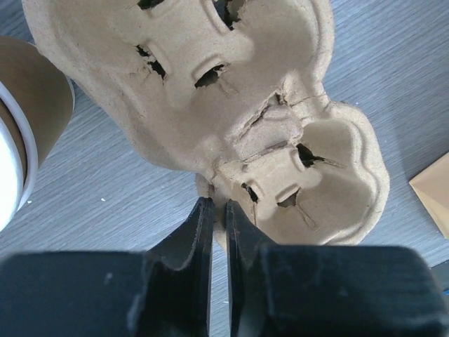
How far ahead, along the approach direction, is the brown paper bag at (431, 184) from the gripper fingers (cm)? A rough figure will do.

Approx. 6 cm.

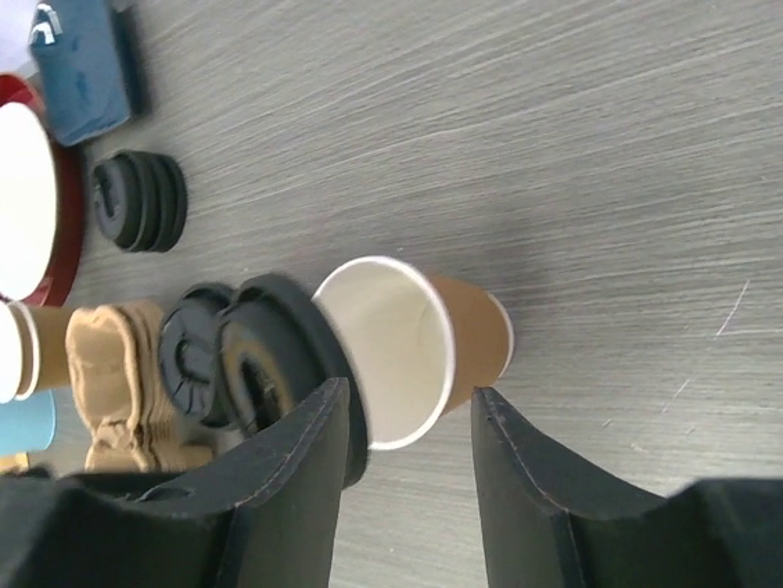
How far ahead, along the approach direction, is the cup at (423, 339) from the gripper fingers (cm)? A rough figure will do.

Approx. 13 cm.

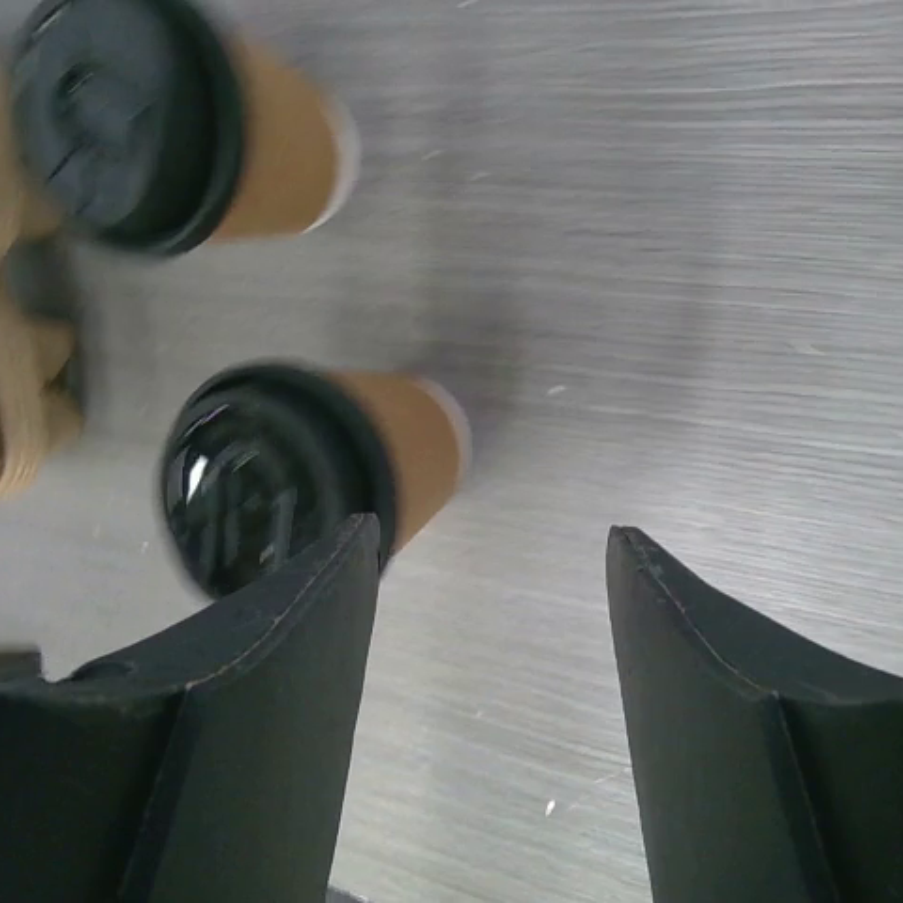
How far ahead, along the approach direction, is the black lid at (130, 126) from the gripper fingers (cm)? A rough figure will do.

Approx. 14 cm.

